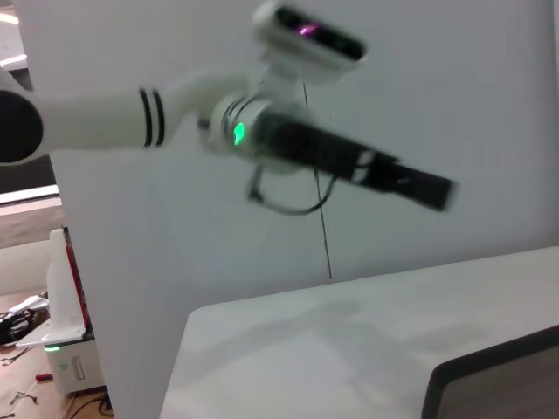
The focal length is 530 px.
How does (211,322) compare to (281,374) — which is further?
(211,322)

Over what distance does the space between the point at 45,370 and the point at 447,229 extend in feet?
6.770

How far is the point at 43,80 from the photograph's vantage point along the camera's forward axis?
29.01 inches

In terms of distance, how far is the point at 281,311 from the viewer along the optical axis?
0.740 m

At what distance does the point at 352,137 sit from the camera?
0.781 metres

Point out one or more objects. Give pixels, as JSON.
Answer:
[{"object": "black glasses case", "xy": [498, 375]}]

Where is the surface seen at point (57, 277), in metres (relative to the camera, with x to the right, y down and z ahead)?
(-0.854, 0.248, 1.997)

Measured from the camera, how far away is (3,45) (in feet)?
8.014

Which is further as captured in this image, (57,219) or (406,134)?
(57,219)

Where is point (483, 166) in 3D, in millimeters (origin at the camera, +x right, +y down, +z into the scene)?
(301, -68, 808)

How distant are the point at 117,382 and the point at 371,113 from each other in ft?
1.887

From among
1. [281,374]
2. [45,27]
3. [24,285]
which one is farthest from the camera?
[24,285]

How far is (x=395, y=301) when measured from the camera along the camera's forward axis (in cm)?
72.7

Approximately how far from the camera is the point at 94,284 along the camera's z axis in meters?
0.809

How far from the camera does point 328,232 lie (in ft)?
2.662

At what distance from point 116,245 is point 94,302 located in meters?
0.099

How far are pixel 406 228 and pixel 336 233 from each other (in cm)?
10.9

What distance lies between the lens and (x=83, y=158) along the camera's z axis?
766 millimetres
